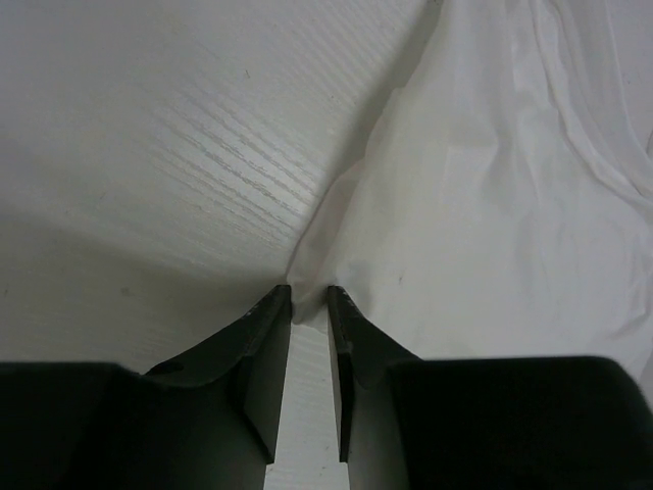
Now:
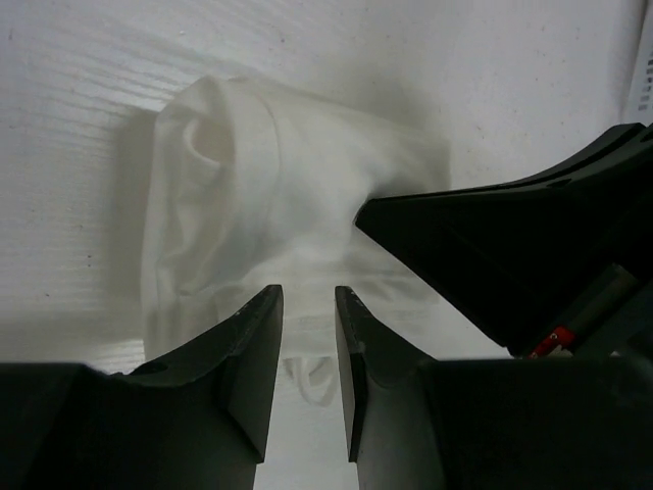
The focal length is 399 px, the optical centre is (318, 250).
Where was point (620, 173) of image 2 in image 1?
out of view
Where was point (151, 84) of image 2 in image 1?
hidden
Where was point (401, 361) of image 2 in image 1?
on the gripper
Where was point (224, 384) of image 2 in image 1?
on the gripper
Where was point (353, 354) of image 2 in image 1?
on the gripper
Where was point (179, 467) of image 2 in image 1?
on the gripper
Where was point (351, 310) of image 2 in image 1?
on the gripper
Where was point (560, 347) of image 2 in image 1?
out of view
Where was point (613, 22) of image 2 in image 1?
out of view
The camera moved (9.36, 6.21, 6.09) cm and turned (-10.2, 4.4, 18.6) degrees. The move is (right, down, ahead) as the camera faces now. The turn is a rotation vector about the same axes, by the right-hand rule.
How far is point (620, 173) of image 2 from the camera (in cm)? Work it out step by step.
Same point in image 1: out of view, so can't triangulate
Depth: about 13.9 cm
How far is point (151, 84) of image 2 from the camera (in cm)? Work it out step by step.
Same point in image 1: hidden, so can't triangulate
Depth: about 14.3 cm
